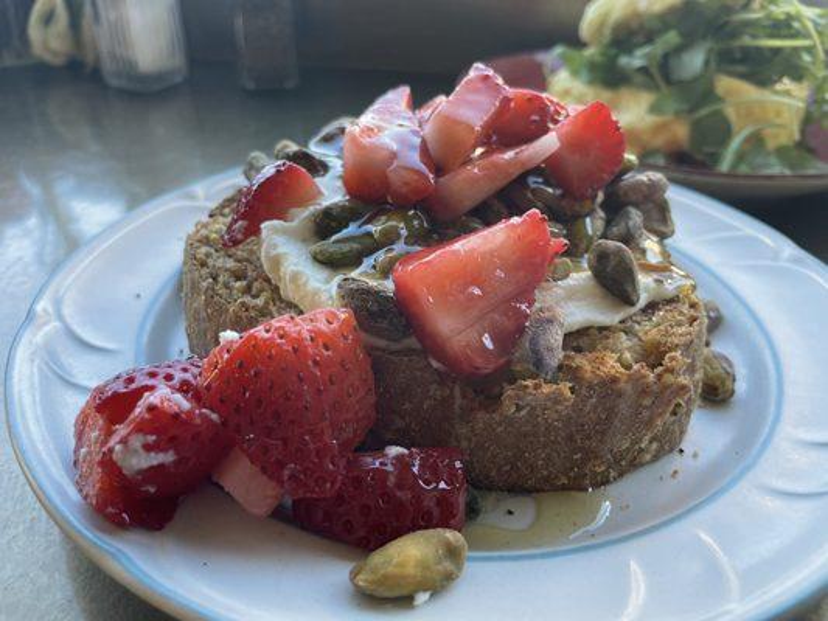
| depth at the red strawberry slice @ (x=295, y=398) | 8.8 inches |
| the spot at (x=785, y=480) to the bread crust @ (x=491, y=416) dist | 2.0 inches |
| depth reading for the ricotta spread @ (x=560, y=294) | 9.9 inches |
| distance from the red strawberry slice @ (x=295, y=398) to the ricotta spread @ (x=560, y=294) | 2.2 inches |
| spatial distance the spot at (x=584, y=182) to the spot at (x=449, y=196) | 1.1 inches |
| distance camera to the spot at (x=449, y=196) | 10.3 inches |
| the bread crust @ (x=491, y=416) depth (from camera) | 9.7 inches |
